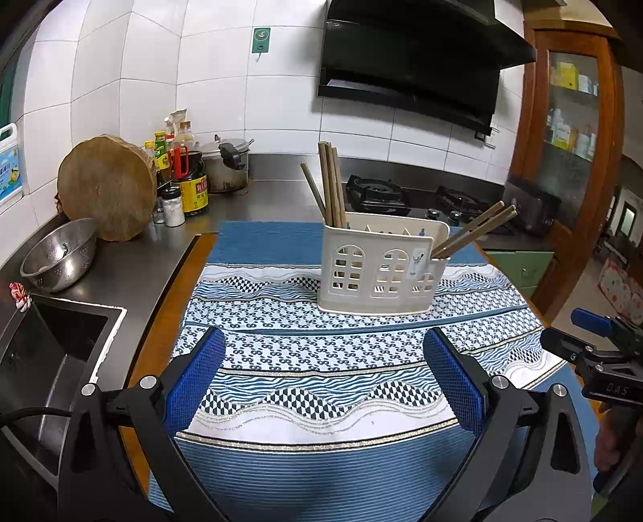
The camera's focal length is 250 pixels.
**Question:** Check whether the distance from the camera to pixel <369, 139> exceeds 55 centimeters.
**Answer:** Yep

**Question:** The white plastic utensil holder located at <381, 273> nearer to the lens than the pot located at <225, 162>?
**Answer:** Yep

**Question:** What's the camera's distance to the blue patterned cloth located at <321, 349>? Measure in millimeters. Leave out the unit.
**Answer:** 324

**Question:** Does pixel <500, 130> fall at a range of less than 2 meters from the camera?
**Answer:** Yep

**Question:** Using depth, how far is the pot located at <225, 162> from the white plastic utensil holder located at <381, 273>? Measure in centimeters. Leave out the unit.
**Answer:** 68.9

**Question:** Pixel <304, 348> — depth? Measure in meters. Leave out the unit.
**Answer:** 0.319

